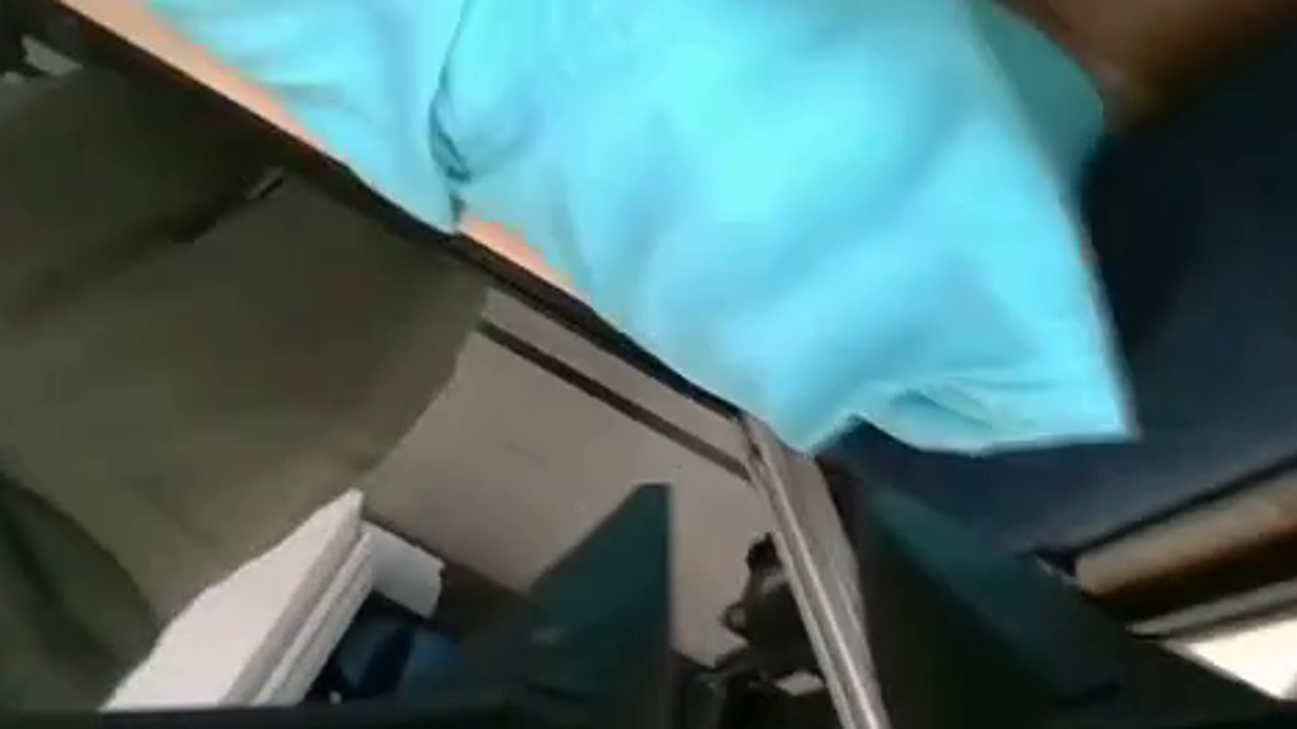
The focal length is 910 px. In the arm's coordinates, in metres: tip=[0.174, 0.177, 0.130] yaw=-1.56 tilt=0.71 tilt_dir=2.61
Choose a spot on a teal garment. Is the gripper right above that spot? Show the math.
Teal garment: pixel (672, 59)
Going straight down, the gripper lands at: (956, 117)
Offset right in the image ≈ -0.049 m
Offset up in the image ≈ 0.005 m
Image right, in the arm's axes = (cos(yaw), sin(yaw)) = (cos(-1.56), sin(-1.56)) = (0.011, -1.000)
Image up, in the arm's axes = (-sin(yaw), cos(yaw)) = (1.000, 0.011)
Move = offset right · image right + offset up · image up = -0.049 · (0.011, -1.000) + 0.005 · (1.000, 0.011) = (0.004, 0.049) m
Target = tip + move = (0.174, 0.177) + (0.004, 0.049) = (0.178, 0.226) m
Length of the move = √(0.004² + 0.049²) = 0.049 m
Lined up (within 0.02 m)? 0.049 ≥ 0.02, so no
